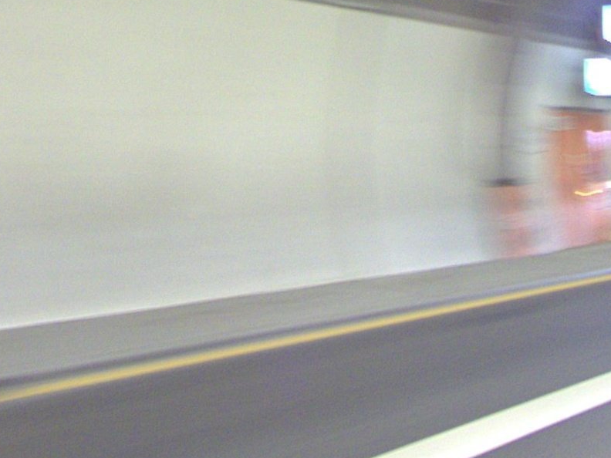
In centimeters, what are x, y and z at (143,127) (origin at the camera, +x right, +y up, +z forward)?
(-154, 93, 721)

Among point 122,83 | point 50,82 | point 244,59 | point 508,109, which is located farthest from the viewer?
point 508,109

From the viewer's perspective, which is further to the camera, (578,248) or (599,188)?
(599,188)

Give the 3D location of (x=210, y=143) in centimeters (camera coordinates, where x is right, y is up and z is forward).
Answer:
(-96, 83, 770)

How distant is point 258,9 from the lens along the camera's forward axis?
7.68m

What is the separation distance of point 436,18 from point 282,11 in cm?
236

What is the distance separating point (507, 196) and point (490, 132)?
910 millimetres

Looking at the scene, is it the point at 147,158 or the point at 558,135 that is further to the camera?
the point at 558,135

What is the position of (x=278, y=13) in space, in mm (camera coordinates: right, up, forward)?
(-291, 2180, 7854)

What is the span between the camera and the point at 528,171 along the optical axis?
11.2 metres

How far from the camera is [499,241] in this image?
10.5 m

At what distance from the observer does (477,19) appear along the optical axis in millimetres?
9765

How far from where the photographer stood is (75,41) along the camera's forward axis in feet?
21.7

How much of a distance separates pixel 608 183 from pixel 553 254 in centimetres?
269

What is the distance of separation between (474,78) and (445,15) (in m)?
1.14

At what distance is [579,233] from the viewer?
478 inches

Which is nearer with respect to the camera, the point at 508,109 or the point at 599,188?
the point at 508,109

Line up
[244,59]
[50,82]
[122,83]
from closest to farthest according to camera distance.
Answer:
[50,82]
[122,83]
[244,59]

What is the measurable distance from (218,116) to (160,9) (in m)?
1.22

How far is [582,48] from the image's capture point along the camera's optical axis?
11.5 m

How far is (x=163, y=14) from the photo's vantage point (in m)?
7.07

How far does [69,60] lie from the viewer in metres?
6.64

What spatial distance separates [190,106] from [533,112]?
5.81 meters
